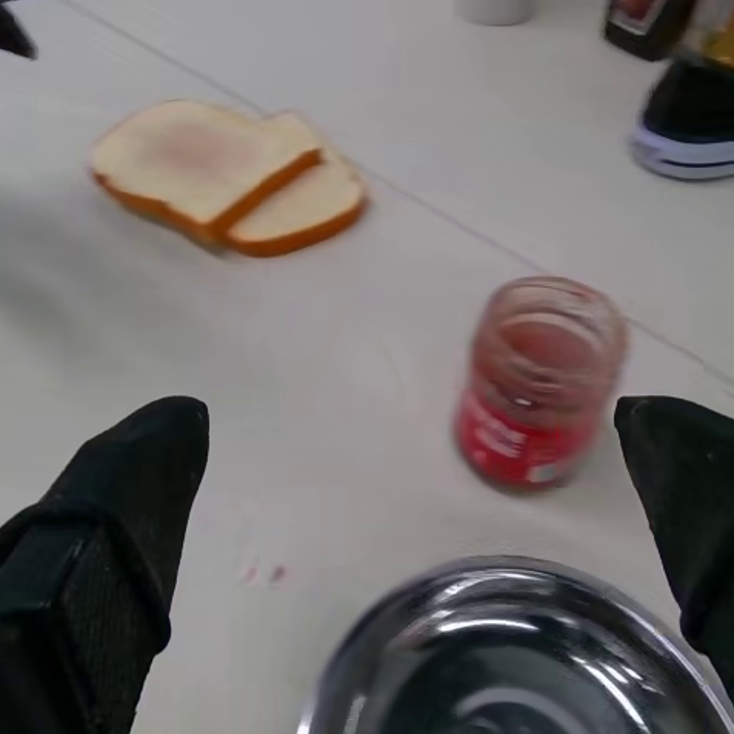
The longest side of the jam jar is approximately 0.091 metres.
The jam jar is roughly 0.051 metres across.
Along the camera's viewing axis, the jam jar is 0.231 metres out.
